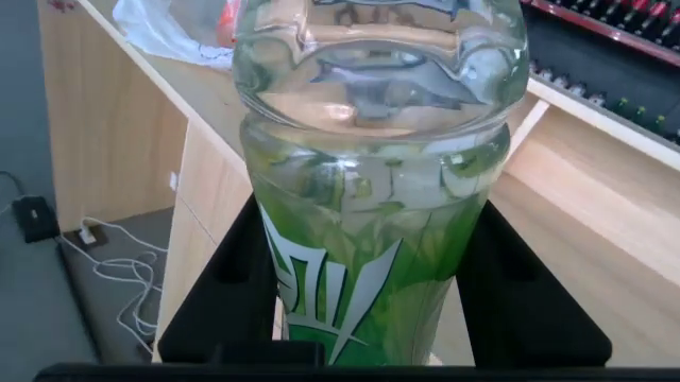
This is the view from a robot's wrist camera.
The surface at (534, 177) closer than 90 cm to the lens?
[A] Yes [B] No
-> A
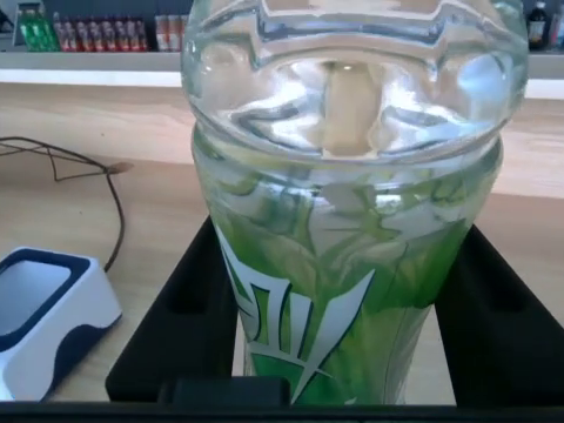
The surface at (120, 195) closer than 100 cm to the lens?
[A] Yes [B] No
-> A
